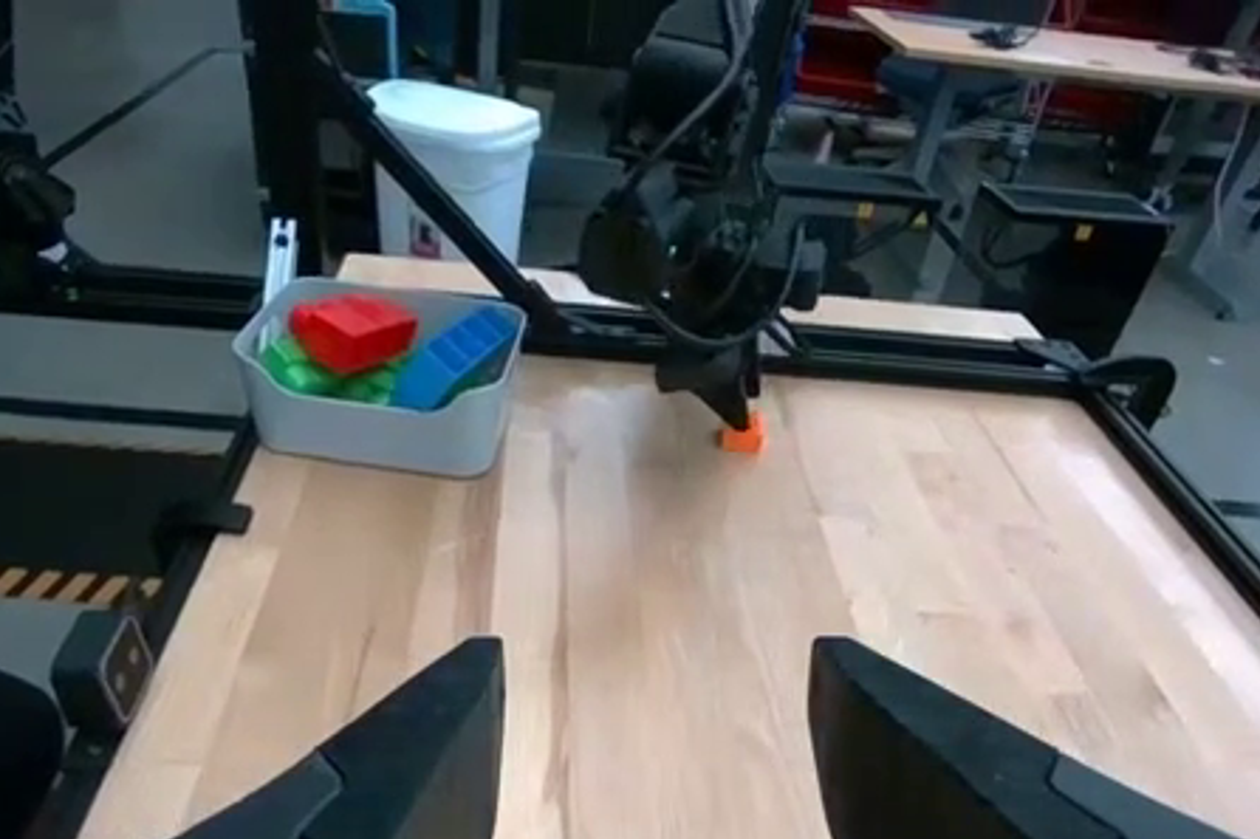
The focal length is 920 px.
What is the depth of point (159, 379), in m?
2.321
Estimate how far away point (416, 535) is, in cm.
61.9
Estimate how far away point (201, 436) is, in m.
2.132
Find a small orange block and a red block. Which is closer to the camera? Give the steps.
Small orange block: pixel (738, 439), depth ≈ 73.2 cm
Red block: pixel (354, 329), depth ≈ 65.4 cm
Depths: 65.4 < 73.2
Closer to the camera: red block
